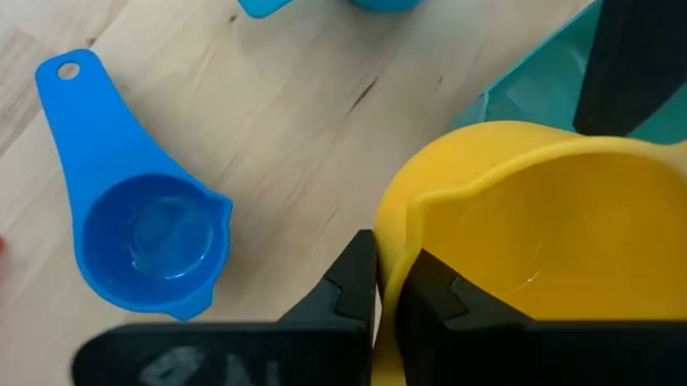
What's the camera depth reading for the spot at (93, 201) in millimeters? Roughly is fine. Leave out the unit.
157
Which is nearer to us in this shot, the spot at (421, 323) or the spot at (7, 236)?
spot at (421, 323)
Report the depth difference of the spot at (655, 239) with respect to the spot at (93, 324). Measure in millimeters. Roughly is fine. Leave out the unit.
-84
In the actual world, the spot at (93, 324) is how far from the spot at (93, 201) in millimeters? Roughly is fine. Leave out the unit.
71
